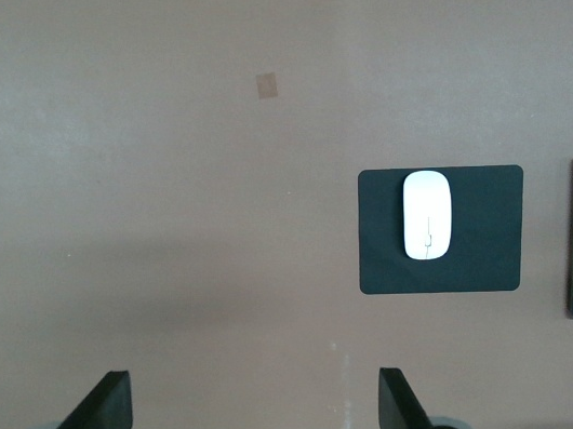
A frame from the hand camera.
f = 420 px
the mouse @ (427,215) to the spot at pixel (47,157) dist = 50.0 centimeters
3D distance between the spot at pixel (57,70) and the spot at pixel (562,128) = 64.0 centimeters
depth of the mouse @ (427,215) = 52.8 centimeters
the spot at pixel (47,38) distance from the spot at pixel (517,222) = 64.4 centimeters
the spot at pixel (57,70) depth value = 53.2 centimeters
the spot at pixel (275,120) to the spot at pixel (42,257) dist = 36.7 centimeters
